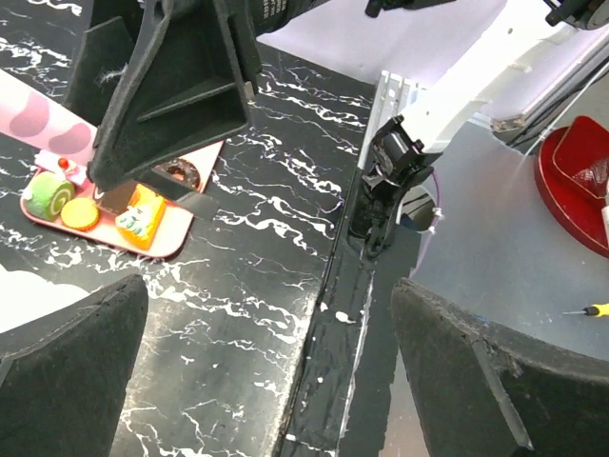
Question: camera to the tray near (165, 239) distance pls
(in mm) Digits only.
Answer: 548

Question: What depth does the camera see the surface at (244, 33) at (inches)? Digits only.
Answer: 7.7

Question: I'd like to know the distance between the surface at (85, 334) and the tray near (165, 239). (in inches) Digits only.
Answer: 18.6

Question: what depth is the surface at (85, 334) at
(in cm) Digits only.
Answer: 9.6

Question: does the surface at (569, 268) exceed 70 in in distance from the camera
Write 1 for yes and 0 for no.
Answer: 0

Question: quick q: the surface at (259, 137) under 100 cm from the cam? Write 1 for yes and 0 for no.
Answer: 1

